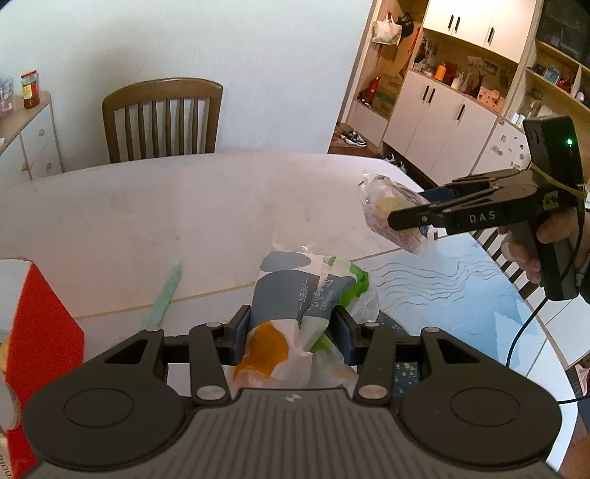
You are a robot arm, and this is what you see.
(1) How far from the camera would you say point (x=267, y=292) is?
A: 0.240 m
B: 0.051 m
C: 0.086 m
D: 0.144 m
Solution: D
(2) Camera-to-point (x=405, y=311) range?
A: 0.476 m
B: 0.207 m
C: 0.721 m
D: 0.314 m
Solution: D
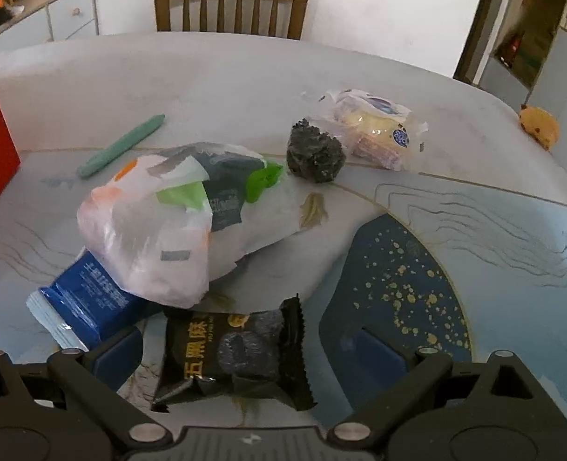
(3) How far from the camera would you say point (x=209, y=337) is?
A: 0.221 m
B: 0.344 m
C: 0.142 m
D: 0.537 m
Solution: C
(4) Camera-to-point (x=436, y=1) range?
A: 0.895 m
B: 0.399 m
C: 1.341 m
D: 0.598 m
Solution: A
